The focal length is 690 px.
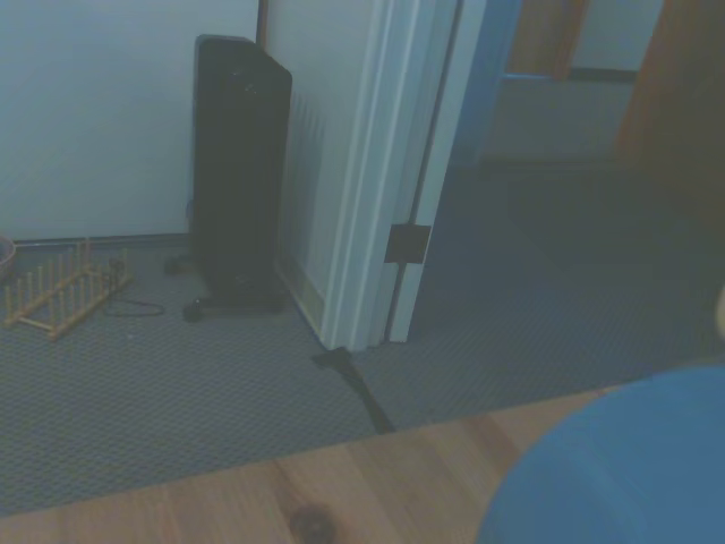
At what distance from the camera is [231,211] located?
1.765 meters

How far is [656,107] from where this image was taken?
3710 millimetres

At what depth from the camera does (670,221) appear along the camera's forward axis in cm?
308.5

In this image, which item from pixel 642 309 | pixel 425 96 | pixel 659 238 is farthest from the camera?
pixel 659 238

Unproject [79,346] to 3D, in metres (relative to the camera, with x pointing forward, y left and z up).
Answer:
(1.689, 0.675, -0.170)

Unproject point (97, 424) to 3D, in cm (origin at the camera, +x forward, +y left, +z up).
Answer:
(147.1, 55.0, -31.2)

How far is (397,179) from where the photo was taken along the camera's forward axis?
63.20 inches

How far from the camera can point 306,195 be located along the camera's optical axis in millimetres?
1905

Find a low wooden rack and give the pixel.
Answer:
(62, 289)

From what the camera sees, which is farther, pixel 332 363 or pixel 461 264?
pixel 461 264

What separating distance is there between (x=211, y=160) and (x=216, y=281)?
0.326 meters

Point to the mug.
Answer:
(617, 469)

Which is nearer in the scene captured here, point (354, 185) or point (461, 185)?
point (354, 185)

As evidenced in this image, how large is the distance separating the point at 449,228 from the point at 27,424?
166.6cm

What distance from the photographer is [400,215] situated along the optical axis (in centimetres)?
169.6

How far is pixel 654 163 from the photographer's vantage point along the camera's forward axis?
12.098ft

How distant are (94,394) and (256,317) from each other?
0.496 metres

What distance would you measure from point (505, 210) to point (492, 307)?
860mm

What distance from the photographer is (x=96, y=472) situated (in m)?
1.358
